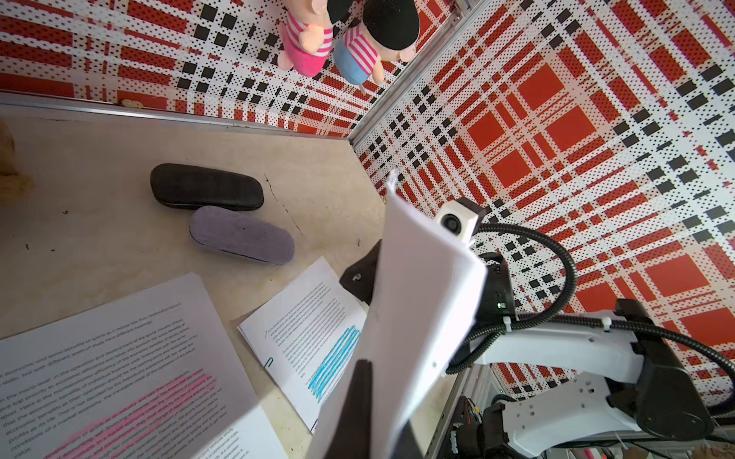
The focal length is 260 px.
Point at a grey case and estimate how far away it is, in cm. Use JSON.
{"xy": [226, 230], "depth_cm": 38.4}
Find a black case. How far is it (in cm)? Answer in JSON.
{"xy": [187, 187], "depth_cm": 37.9}
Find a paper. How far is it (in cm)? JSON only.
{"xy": [302, 332], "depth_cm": 43.3}
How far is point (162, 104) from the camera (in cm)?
47.1
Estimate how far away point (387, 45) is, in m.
0.47
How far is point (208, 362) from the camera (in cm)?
32.7
